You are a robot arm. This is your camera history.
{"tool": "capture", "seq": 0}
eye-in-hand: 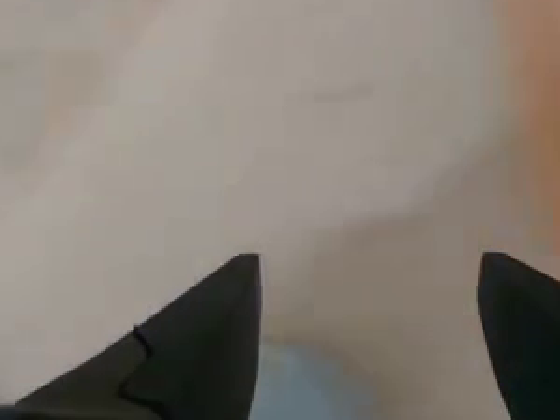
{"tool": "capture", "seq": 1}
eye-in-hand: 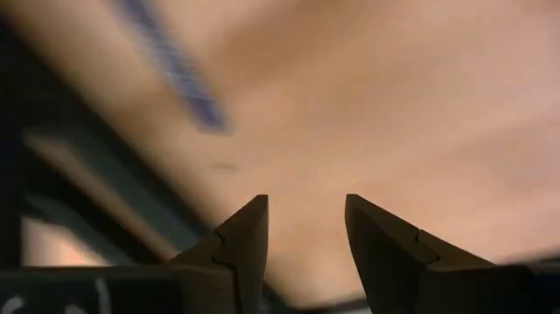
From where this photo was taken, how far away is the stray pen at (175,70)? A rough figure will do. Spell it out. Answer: Five inches
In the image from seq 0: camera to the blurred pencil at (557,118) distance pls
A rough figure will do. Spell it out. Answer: Six inches
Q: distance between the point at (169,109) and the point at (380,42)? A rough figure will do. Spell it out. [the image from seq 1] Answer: Four inches
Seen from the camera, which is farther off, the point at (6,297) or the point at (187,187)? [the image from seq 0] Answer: The point at (6,297)
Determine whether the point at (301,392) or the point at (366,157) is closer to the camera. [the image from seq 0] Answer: The point at (366,157)
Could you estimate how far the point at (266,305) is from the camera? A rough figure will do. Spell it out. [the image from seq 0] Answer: Seven inches
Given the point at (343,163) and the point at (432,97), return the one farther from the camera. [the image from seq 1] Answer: The point at (343,163)
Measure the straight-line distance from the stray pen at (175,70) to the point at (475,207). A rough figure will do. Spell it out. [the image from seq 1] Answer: Six inches
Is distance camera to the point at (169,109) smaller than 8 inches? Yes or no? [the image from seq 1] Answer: Yes
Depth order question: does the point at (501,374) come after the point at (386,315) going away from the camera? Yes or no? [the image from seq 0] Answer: No
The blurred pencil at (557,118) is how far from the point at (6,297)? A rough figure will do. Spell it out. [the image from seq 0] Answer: Eight inches
